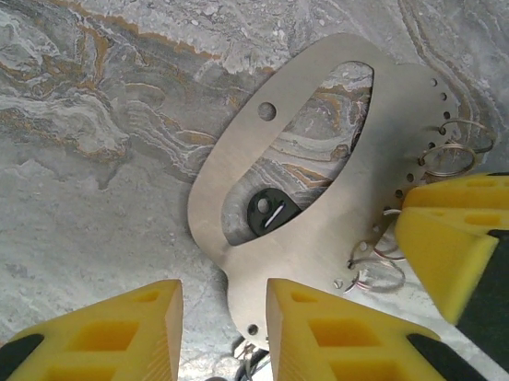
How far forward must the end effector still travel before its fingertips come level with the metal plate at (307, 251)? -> ~0.058 m
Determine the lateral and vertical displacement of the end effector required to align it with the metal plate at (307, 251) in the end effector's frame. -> Right: 0.037 m, down: 0.031 m
